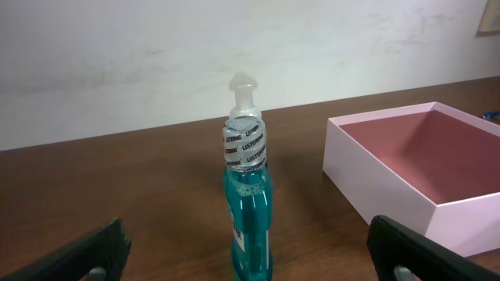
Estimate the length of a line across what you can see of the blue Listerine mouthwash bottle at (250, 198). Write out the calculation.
Real size ≈ 3.4 cm
Edges: (227, 201), (272, 196)
Size in pixels = √((272 − 227)² + (201 − 196)²) = 45 px
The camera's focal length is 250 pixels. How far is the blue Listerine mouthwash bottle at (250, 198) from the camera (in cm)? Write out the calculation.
Distance = focal length × real size ÷ size in pixels = 250 × 3.4 ÷ 45 = 18.9 cm
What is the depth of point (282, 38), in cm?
58.8
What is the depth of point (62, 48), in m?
0.492
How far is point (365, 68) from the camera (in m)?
0.678
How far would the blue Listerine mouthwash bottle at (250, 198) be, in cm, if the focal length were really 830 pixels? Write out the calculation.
Distance = focal length × real size ÷ size in pixels = 830 × 3.4 ÷ 45 = 62.7 cm
